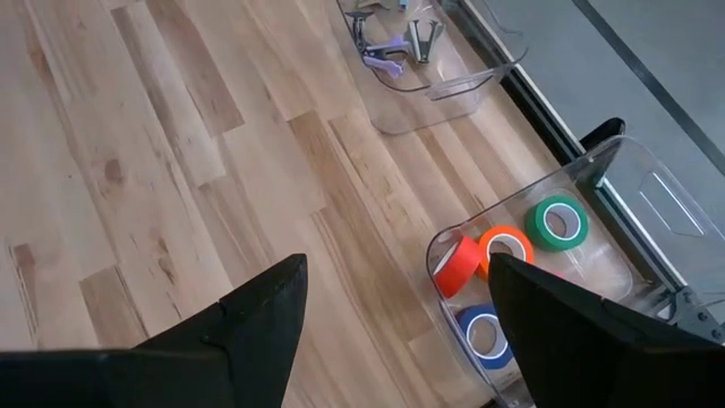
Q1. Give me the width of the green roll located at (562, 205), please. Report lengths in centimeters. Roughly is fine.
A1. 7 centimeters

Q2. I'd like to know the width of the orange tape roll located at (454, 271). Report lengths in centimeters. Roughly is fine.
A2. 3 centimeters

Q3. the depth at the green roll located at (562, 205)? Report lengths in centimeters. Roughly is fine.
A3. 41 centimeters

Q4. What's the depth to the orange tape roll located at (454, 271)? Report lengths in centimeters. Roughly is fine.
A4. 34 centimeters

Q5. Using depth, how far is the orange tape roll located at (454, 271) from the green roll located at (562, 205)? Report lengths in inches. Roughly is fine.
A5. 6 inches

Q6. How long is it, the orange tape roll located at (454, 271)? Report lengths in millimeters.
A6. 56 millimeters

